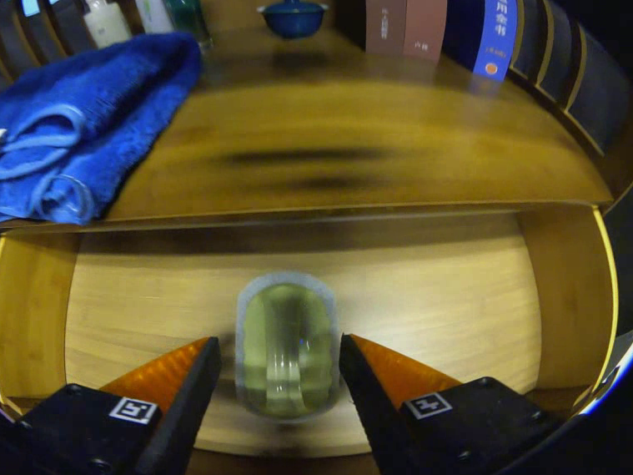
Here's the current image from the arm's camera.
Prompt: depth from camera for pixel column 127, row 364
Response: It's roughly 17.7 centimeters from the lens.

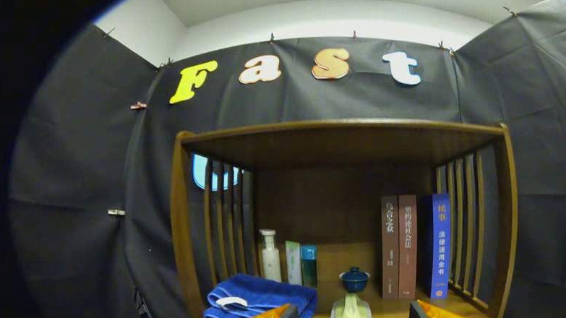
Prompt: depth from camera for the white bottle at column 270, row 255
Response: It's roughly 52.9 centimeters from the lens.

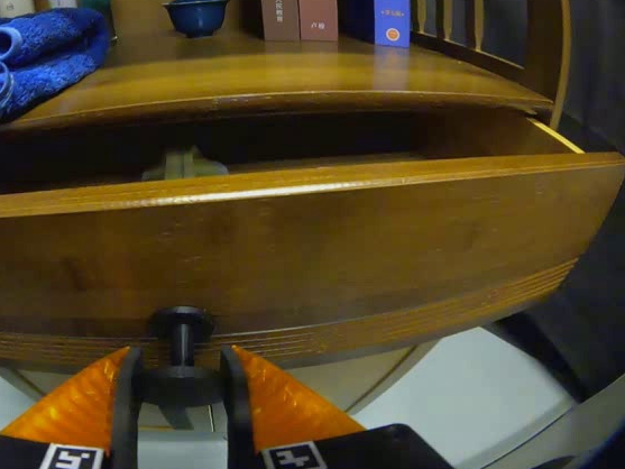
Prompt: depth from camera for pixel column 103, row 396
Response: It's roughly 9.0 centimeters from the lens.

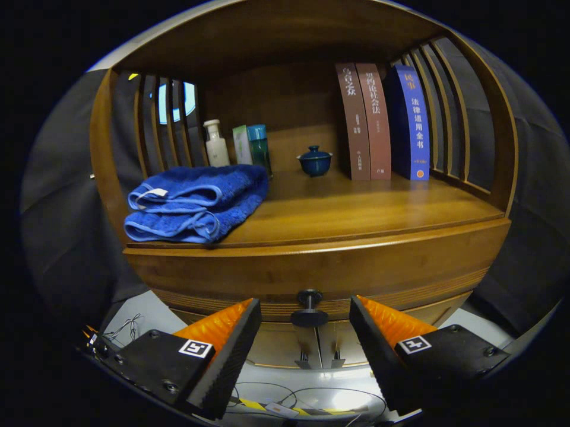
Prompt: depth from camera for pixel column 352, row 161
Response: It's roughly 31.5 centimeters from the lens.

